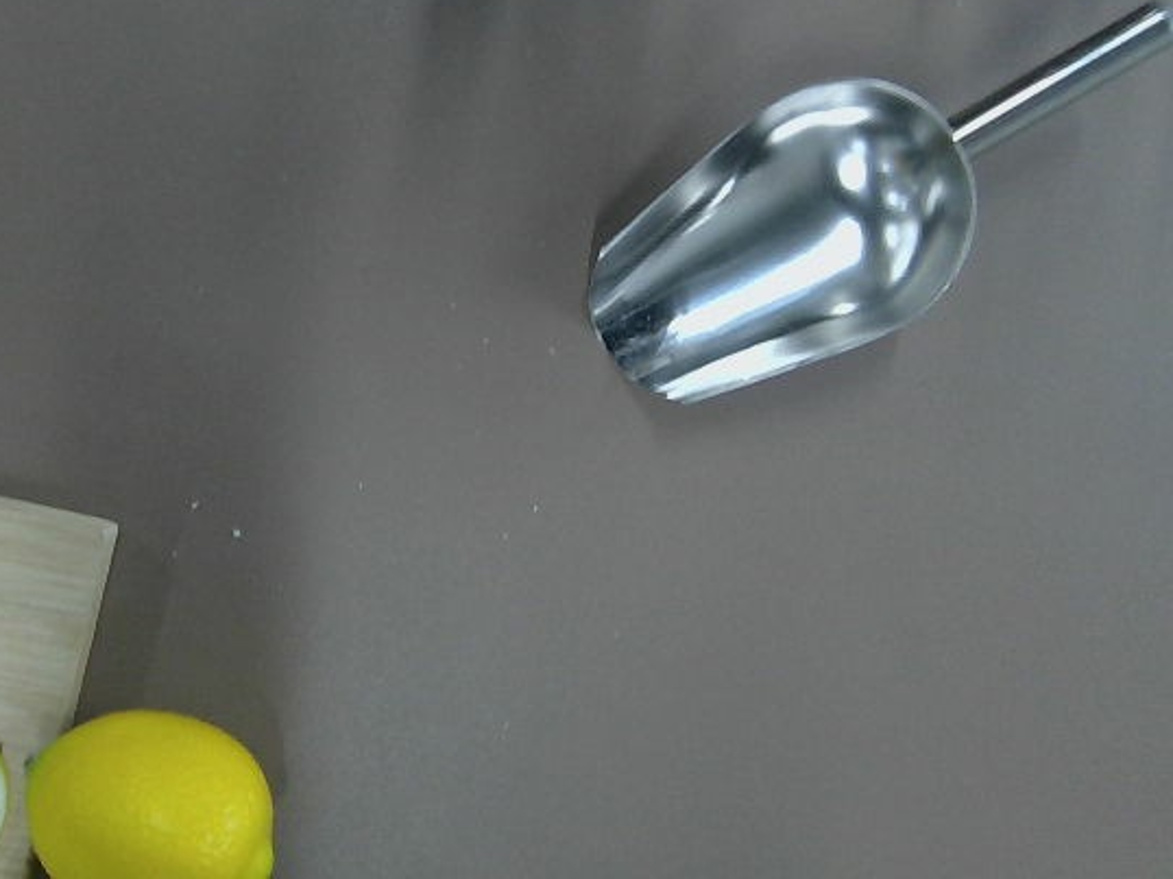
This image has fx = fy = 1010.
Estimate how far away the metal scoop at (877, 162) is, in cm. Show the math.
Real span ≈ 8.9 cm
Edges: (819, 85), (958, 270)
Span in pixels = √((958 - 819)² + (270 - 85)²) = 231 px
Distance from the camera = focal length × real span / span in pixels = 1010 × 8.9 / 231 = 38.9 cm
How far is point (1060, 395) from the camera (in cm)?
43.2
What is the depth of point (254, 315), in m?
0.398
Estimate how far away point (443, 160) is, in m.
0.406
